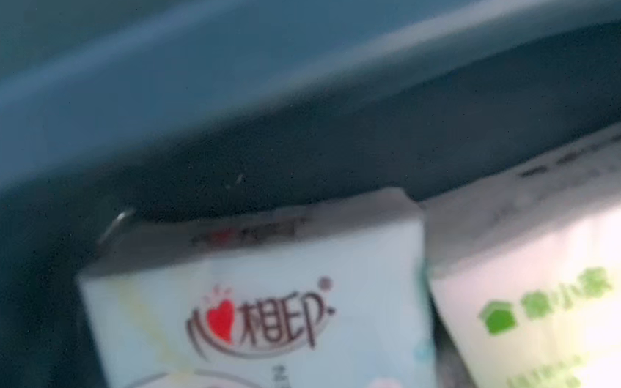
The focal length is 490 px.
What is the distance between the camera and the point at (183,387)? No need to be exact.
9 centimeters
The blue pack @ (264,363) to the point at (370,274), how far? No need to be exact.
2 centimeters
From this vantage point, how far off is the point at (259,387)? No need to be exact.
8 centimeters
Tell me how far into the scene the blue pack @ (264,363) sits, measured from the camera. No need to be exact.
8 centimeters
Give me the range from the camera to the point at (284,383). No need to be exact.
8 centimeters
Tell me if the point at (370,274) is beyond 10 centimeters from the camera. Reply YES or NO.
NO
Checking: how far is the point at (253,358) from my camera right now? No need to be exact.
8 centimeters
